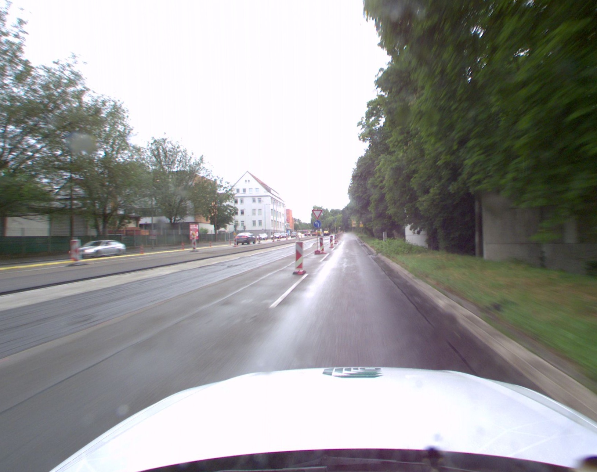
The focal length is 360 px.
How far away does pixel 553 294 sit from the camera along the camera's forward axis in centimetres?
661

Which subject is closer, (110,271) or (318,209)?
(110,271)

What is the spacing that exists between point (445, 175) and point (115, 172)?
101 ft

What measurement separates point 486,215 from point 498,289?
9939 mm

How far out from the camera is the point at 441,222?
63.9 feet

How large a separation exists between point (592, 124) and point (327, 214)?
20.8 metres

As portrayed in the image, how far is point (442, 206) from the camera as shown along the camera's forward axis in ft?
64.6

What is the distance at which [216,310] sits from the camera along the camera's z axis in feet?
24.7

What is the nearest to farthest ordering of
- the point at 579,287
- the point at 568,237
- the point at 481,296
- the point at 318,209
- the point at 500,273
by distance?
the point at 481,296, the point at 579,287, the point at 500,273, the point at 568,237, the point at 318,209

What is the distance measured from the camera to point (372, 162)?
45371 millimetres

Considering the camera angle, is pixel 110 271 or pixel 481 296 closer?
pixel 481 296

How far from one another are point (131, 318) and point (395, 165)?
19.6 m

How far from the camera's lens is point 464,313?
5745 millimetres

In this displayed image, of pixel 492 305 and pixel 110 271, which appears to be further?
pixel 110 271

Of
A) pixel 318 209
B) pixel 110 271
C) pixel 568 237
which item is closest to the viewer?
pixel 568 237

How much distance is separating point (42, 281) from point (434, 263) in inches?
503

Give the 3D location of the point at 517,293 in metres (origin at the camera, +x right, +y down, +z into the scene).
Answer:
(4.20, 1.08, 6.30)

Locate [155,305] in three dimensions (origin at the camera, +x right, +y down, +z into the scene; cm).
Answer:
(-302, 149, 827)

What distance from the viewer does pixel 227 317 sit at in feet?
22.1

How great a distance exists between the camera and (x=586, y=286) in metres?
6.74

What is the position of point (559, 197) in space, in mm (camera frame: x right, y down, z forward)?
(5840, -857, 7201)

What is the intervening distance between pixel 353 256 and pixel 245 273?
10134 millimetres

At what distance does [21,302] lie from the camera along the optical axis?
9439 mm
